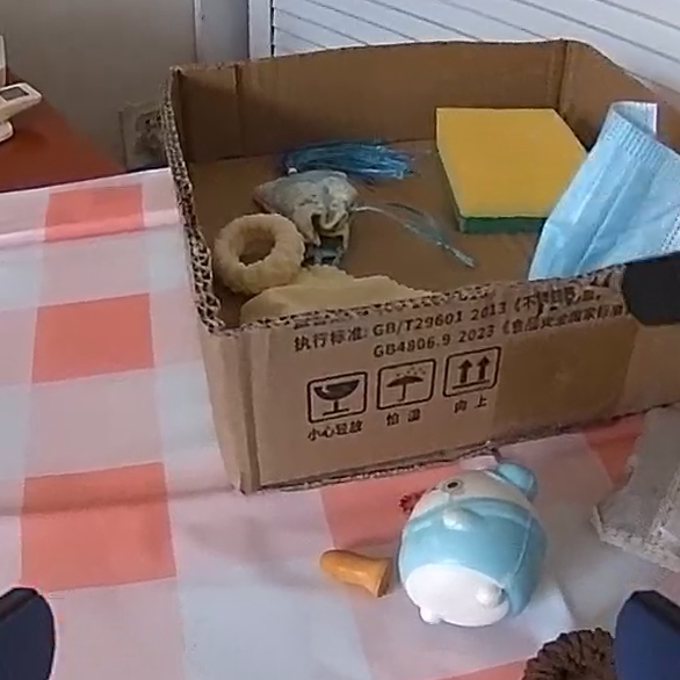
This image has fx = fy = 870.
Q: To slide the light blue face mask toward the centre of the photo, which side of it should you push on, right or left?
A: right
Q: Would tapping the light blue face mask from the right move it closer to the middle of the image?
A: yes
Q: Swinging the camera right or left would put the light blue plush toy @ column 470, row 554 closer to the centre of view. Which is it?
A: right
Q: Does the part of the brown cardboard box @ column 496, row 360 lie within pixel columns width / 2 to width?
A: yes
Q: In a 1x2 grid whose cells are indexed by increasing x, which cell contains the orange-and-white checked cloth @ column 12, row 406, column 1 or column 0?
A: column 0
